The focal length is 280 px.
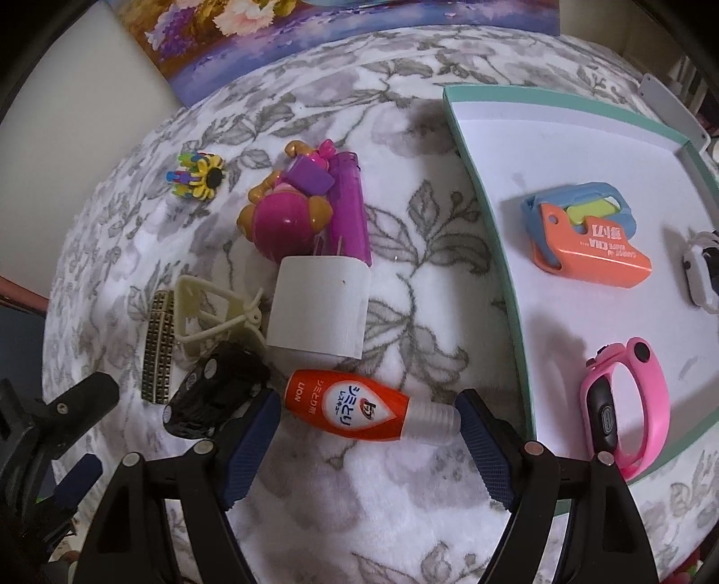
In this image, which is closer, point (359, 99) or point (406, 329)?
point (406, 329)

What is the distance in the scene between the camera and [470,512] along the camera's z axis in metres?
0.100

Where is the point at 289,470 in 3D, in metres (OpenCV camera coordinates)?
(-0.039, 0.080, 0.124)

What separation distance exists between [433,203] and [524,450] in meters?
0.125

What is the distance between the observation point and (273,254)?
0.413ft

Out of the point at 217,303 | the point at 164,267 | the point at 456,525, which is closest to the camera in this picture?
the point at 456,525

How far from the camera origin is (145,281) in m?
0.182

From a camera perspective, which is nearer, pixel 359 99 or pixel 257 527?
pixel 257 527

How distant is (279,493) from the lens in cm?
12.2

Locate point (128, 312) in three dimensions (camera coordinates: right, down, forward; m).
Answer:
(-0.210, -0.004, 0.180)

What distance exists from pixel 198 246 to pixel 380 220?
5.25 inches

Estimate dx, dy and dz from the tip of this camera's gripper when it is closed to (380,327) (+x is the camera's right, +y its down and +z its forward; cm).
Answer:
(0.6, -3.1, 0.1)

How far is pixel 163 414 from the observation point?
113 mm

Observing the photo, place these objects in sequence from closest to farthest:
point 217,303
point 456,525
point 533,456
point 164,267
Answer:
point 533,456 < point 456,525 < point 217,303 < point 164,267

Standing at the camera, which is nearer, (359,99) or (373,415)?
(373,415)

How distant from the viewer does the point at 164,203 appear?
0.603 ft

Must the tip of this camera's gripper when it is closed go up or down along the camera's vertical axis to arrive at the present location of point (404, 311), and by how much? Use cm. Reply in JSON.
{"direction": "up", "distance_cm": 3.9}

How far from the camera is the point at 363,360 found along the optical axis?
0.421 feet

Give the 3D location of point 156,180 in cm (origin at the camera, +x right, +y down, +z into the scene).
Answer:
(-24.1, -15.8, 22.3)

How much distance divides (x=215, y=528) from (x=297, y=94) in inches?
11.19

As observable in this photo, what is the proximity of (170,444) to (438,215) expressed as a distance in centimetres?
22.6

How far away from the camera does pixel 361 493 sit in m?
0.114

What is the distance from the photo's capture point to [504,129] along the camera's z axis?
0.135 m

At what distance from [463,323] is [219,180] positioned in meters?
0.200

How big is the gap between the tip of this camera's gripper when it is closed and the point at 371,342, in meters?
0.025

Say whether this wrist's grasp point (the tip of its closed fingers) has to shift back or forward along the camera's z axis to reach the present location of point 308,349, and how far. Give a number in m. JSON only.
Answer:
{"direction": "back", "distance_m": 0.021}

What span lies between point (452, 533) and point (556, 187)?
0.195 m
